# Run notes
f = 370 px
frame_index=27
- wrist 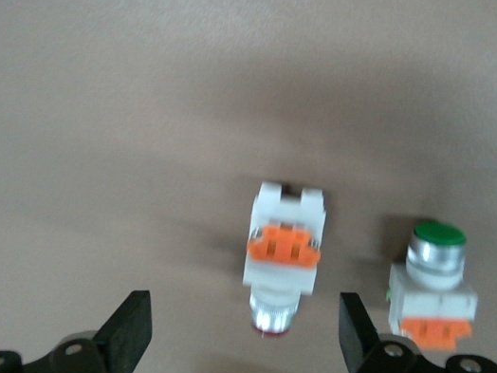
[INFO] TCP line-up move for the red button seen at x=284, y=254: right: 19mm / up: 21mm
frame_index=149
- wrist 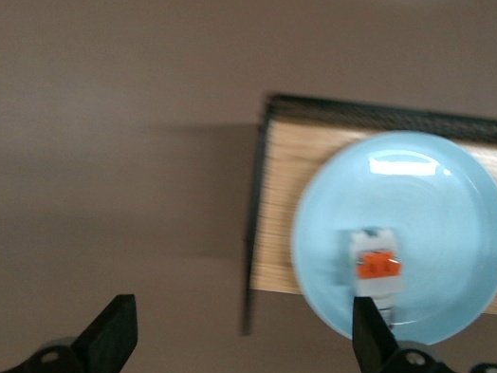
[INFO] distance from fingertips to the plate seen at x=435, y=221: 229mm
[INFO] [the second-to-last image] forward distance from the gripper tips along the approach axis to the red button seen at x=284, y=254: 24mm
